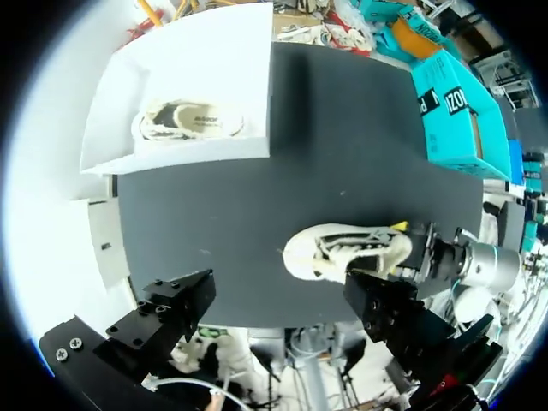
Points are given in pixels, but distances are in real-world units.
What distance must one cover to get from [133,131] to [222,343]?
5.284ft

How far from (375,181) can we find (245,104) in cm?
30.2

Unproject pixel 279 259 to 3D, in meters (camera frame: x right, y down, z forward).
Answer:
(0.001, 0.096, 0.347)

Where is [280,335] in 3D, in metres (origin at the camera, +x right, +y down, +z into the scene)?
(0.009, 0.737, 0.885)

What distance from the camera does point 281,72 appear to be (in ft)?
0.981

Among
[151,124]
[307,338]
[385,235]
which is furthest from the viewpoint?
[307,338]

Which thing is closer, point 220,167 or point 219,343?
point 220,167

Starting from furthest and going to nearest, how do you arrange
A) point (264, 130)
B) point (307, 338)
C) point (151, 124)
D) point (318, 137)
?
point (307, 338) > point (318, 137) > point (151, 124) > point (264, 130)

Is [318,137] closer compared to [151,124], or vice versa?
[151,124]

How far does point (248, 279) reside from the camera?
352 mm

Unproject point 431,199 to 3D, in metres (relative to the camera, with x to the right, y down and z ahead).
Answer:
(0.392, -0.029, 0.340)

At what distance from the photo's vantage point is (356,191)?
0.334m

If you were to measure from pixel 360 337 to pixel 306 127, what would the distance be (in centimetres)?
121.6

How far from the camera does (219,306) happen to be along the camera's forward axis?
0.361m

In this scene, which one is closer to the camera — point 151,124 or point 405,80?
point 151,124

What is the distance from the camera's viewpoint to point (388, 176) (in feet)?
1.088

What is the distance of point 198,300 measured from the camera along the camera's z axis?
8.3 centimetres

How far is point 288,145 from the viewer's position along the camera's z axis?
12.63 inches

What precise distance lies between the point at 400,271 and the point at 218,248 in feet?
1.276

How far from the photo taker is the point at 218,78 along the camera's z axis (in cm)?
29.4

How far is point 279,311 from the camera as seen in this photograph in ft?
1.194

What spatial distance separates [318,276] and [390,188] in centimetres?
23.8

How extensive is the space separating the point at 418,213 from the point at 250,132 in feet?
1.379
